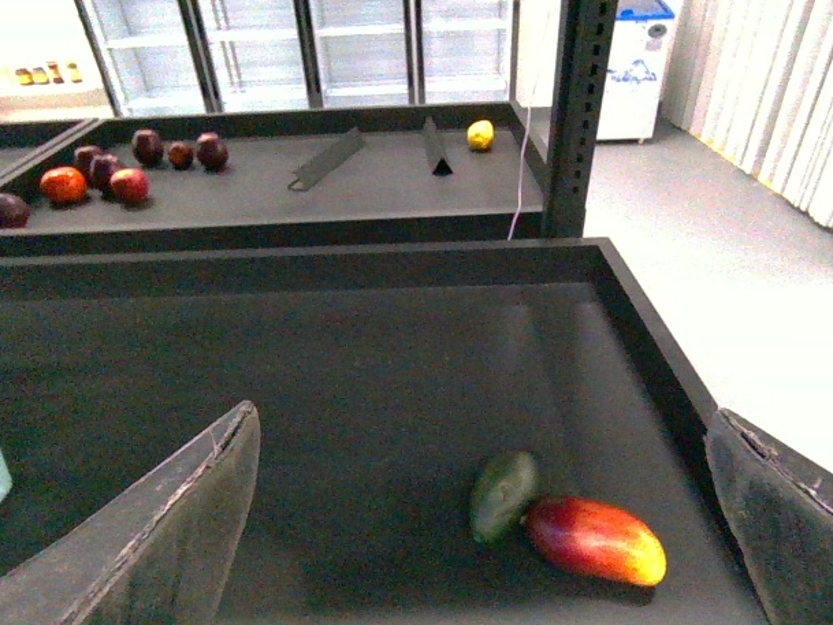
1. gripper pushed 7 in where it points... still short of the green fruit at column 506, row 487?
yes
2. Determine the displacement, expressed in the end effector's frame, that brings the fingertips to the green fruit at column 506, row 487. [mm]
The gripper should go 54 mm to the right, 328 mm down and 273 mm forward.
